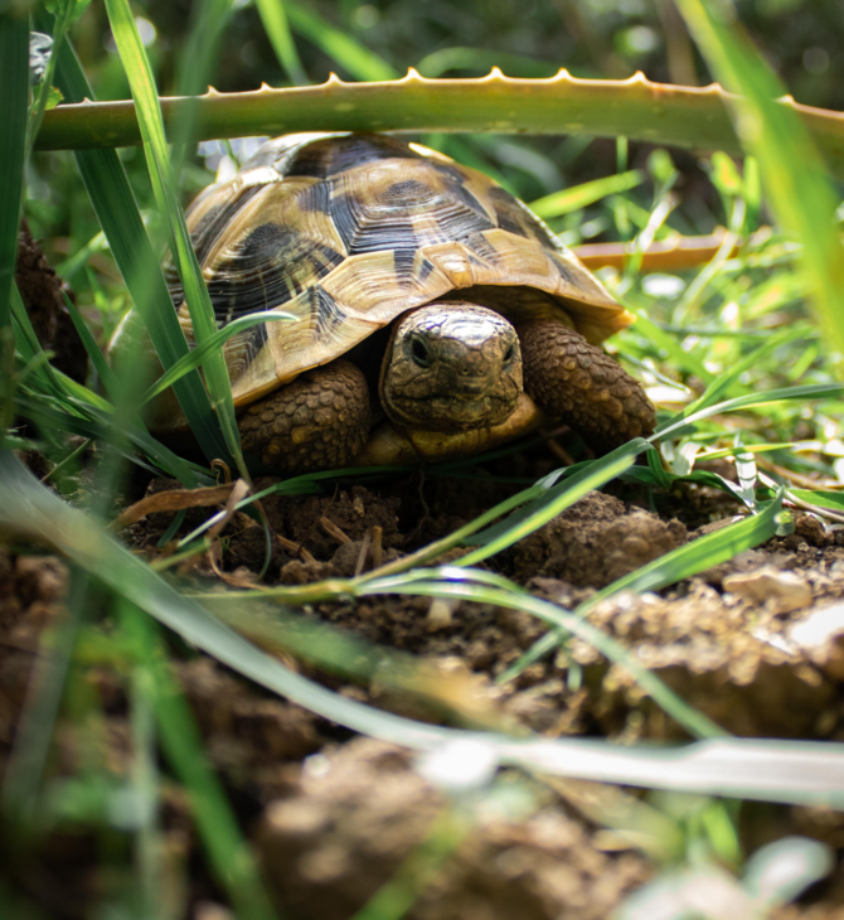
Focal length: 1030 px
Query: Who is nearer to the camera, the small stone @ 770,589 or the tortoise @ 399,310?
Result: the small stone
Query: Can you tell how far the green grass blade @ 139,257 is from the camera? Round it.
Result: around 0.23 m
